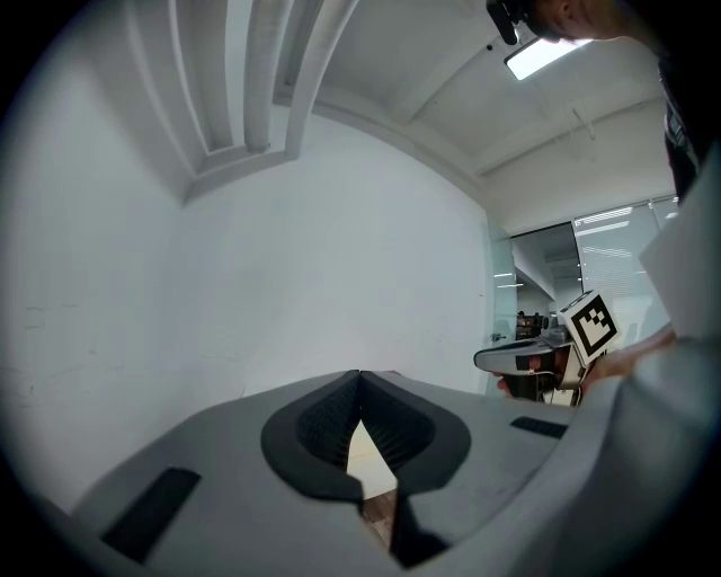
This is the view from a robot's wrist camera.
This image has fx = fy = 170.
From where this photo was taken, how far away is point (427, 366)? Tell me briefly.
Close to 114.2cm.
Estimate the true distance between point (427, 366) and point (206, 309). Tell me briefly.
roughly 139.3cm
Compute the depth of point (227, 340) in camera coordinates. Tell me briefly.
Looks like 65.0cm.
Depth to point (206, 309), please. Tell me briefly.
Maybe 62.1cm.
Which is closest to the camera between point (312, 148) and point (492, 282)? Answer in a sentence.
It looks like point (312, 148) is nearer.
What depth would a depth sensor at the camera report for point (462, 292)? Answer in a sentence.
Point (462, 292) sits about 138.5cm away.
